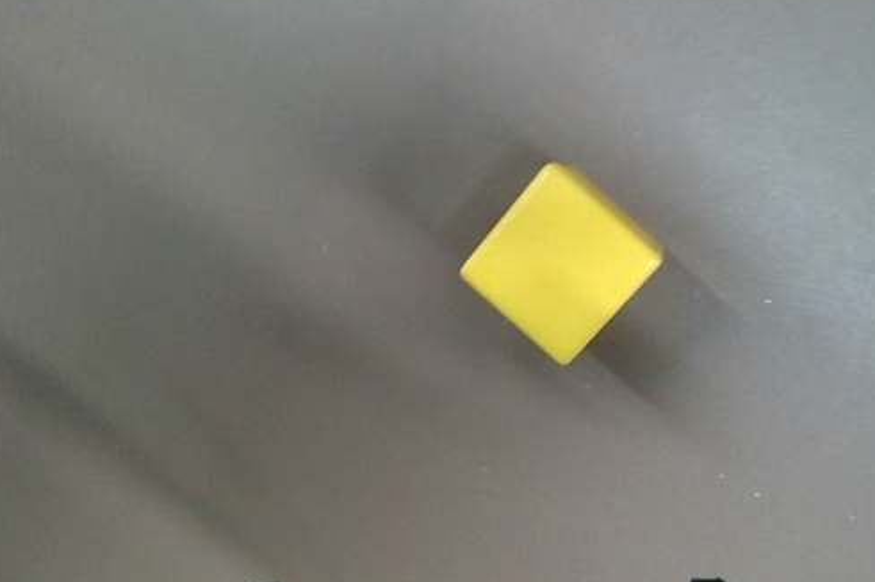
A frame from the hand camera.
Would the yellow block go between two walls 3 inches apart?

Yes.

